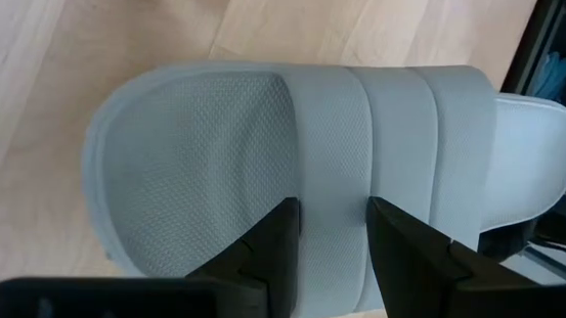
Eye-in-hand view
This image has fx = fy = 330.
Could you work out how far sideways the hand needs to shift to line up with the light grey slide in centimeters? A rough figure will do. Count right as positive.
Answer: -3
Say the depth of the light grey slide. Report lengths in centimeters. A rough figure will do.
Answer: 10
